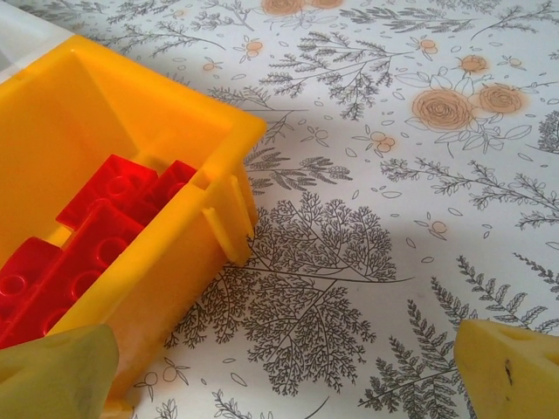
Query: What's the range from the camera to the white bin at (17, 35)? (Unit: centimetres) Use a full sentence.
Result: The estimated depth of the white bin at (17, 35) from the camera is 19.3 centimetres.
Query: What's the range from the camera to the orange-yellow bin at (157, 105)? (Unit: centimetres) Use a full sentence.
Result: The estimated depth of the orange-yellow bin at (157, 105) from the camera is 15.5 centimetres.
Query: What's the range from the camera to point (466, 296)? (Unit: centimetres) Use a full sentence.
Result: The estimated depth of point (466, 296) from the camera is 16.9 centimetres.
